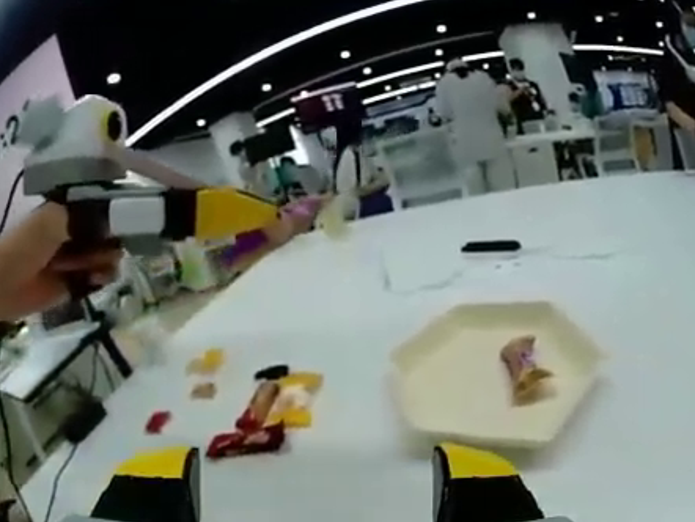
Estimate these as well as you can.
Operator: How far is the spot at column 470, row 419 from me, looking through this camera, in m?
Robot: 0.256 meters
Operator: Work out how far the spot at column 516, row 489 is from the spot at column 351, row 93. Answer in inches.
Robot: 121.0 inches
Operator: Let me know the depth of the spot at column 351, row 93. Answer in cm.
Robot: 271.3 centimeters
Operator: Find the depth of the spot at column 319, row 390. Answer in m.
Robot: 0.363 meters
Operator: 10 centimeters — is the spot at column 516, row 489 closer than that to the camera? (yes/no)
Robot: yes
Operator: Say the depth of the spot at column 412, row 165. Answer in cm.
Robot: 180.4 centimeters
